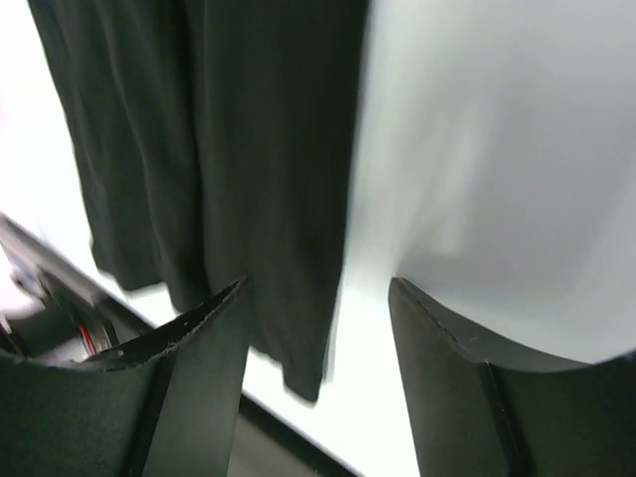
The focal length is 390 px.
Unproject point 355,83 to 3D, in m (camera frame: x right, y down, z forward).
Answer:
(0.011, -0.052, 0.128)

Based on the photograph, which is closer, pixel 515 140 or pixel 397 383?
pixel 515 140

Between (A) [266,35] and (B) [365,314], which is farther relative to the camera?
(B) [365,314]

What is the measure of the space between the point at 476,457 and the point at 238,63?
0.143 metres

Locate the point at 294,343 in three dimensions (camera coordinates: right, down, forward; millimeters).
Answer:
(-15, 54, 205)

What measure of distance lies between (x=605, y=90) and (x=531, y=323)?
2.89 inches

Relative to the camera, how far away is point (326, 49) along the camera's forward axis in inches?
4.90

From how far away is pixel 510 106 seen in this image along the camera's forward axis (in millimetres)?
105

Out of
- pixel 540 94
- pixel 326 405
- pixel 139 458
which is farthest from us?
pixel 326 405

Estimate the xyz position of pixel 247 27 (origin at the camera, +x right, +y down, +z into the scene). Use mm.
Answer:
(-26, -74, 134)

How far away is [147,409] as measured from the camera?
6.8 centimetres

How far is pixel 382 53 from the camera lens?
0.396ft

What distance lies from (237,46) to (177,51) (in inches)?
1.64

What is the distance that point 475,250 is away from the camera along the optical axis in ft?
0.426

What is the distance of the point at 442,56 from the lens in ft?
0.361

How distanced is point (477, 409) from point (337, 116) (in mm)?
103

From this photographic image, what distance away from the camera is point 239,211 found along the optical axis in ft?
0.593

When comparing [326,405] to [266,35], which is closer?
[266,35]

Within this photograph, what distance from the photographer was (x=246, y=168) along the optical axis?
6.56 inches

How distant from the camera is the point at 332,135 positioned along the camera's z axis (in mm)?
139

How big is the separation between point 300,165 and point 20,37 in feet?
0.856

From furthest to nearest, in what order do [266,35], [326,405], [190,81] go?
[326,405]
[190,81]
[266,35]

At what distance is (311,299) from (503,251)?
87mm
